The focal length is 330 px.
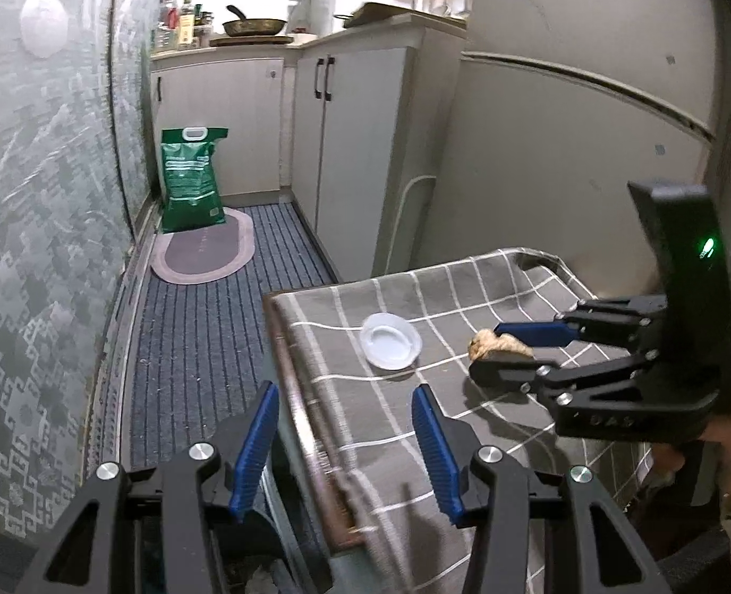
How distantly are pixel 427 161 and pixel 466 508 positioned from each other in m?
0.580

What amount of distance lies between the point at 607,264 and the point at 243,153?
1.336m

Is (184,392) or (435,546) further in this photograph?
(184,392)

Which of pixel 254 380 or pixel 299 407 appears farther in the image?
pixel 254 380

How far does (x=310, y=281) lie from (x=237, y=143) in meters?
0.711

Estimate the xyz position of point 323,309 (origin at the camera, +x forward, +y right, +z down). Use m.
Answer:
(0.218, -0.028, 0.008)

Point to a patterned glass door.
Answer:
(17, 220)

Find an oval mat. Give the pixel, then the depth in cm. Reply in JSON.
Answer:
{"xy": [203, 252], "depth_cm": 105.4}

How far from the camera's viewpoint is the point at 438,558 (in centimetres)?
10.3

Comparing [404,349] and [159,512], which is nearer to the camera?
[159,512]

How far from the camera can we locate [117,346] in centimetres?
58.1

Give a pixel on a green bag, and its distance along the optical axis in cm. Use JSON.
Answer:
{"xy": [189, 178], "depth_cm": 107.3}

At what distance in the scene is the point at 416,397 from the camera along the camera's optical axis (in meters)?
0.113

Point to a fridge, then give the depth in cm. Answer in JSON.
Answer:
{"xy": [585, 141], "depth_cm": 26.8}

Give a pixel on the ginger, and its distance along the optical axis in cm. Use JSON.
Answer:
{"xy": [498, 345], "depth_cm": 18.7}

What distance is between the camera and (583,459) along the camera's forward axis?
14.9cm

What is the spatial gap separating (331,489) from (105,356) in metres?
0.655

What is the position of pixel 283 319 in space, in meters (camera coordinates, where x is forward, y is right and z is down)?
(0.201, -0.052, 0.014)

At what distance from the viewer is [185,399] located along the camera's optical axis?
61.2 centimetres

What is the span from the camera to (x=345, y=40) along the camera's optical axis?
644 millimetres

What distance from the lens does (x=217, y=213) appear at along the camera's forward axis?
1.204 metres

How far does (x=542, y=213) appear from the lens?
1.157ft
